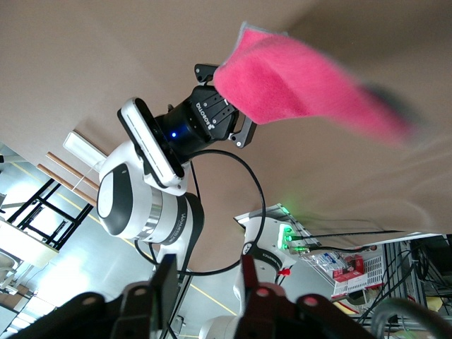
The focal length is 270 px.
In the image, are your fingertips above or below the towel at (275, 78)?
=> below
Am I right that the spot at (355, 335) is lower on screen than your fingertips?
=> yes
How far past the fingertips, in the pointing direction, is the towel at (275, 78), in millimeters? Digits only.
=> 118
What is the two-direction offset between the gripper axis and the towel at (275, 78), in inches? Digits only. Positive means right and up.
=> [2.3, 5.4]
